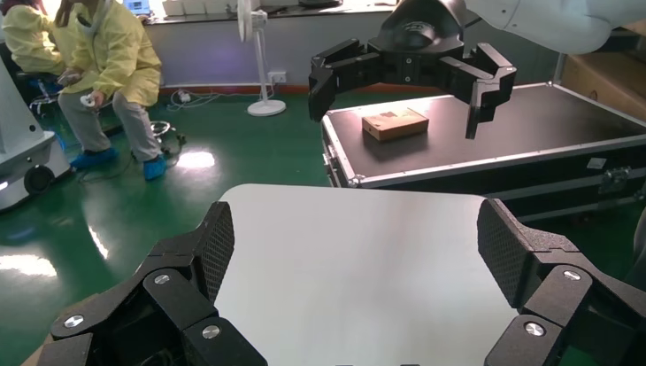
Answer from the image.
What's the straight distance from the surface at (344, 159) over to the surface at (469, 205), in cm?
81.4 centimeters
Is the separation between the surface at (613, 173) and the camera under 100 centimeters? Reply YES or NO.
NO
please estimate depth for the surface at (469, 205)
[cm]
78.4 centimeters
